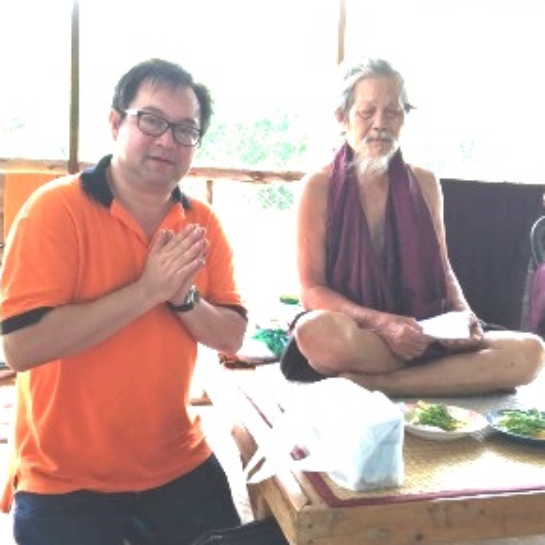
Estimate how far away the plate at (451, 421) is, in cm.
143.5
